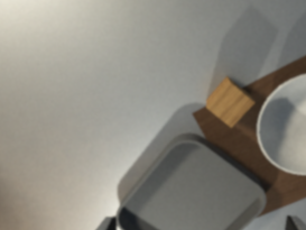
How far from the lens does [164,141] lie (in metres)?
0.454

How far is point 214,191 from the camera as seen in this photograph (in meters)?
0.463

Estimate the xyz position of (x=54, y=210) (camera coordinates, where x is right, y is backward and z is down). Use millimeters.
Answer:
(-180, -536, 179)

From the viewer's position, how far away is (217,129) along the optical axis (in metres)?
0.431

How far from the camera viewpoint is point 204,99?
420 mm

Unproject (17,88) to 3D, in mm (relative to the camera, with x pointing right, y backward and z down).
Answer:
(-212, -470, -40)

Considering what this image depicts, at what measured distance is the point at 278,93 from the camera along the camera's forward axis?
37.7 centimetres

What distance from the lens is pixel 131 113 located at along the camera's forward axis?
449 mm

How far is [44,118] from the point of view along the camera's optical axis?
0.479 m

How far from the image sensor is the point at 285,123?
0.403 meters

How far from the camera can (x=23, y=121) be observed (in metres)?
0.487
